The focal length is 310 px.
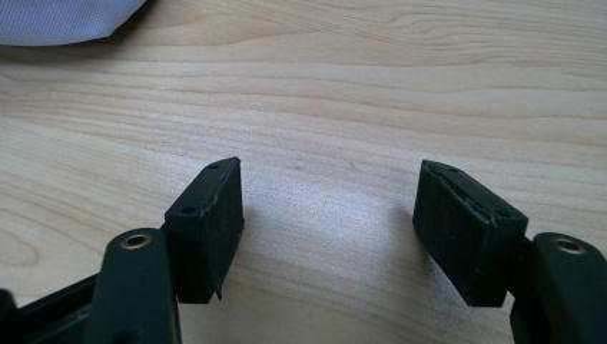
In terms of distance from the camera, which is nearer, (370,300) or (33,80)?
(370,300)

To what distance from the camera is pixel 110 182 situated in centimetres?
11.3

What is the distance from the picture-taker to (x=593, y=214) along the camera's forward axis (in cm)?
10.8

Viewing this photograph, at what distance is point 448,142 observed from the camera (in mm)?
122

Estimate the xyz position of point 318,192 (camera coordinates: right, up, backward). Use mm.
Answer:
(6, -8, -111)

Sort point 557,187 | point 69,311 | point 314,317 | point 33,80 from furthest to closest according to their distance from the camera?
1. point 33,80
2. point 557,187
3. point 314,317
4. point 69,311

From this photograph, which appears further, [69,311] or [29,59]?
[29,59]

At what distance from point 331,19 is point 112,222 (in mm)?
136

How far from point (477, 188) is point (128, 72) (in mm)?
146

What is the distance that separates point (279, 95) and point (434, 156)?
0.222 ft

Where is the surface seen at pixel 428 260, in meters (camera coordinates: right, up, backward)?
(0.041, -0.029, -0.100)

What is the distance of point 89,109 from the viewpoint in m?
0.129

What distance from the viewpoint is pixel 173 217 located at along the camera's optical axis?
6.4 cm

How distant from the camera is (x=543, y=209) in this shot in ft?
0.357

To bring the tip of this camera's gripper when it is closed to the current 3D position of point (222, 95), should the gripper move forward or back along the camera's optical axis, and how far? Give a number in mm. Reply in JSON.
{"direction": "forward", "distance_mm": 21}

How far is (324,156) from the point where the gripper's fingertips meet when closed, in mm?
14

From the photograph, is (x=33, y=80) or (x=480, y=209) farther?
(x=33, y=80)

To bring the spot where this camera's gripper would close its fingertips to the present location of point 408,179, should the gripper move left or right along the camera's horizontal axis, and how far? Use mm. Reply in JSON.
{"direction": "right", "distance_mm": 30}

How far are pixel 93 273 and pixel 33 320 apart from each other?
0.046m

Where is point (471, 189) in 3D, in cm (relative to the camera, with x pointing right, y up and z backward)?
(4.0, -0.4, -7.3)

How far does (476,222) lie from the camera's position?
6.6 centimetres

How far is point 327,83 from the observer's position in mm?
137

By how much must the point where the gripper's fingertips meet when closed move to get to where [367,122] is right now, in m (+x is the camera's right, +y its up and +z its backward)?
(0.017, 0.027, -0.015)

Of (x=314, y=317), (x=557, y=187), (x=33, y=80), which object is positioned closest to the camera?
(x=314, y=317)

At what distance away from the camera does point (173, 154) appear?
119mm
